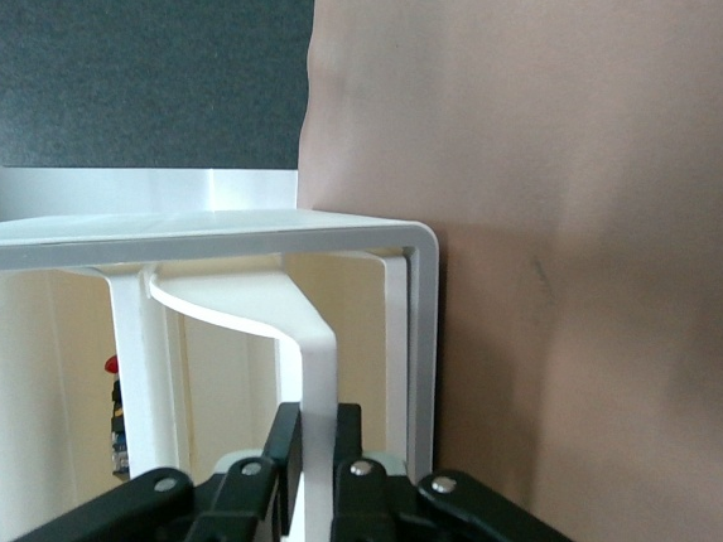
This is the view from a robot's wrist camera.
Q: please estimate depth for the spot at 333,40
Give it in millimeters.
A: 467
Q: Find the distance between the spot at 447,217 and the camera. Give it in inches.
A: 10.1
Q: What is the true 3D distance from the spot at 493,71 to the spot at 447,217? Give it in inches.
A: 3.0
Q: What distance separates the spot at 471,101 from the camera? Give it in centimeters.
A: 22.7
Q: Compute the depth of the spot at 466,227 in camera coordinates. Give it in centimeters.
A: 23.8
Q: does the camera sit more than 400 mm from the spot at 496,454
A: No
